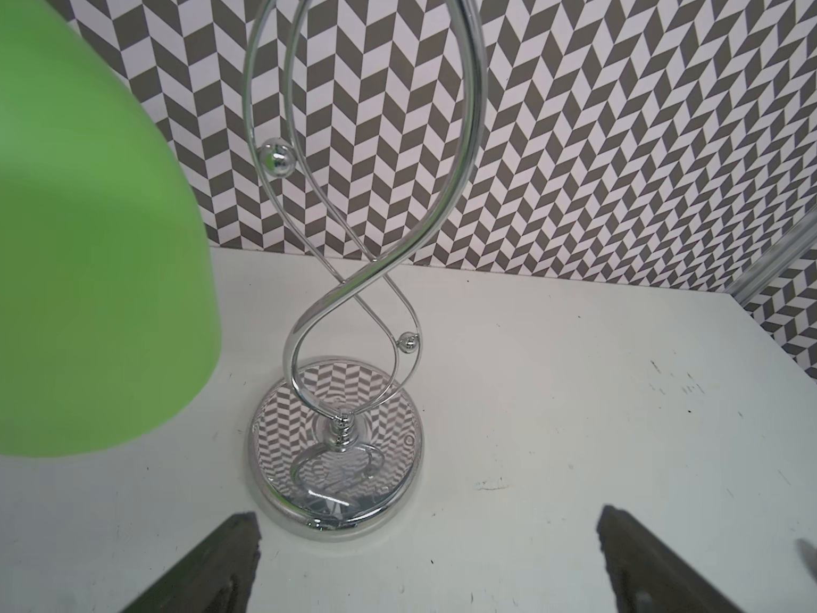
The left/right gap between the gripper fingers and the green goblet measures three inches left.
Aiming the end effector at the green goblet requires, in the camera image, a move up.
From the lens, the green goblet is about three inches away.
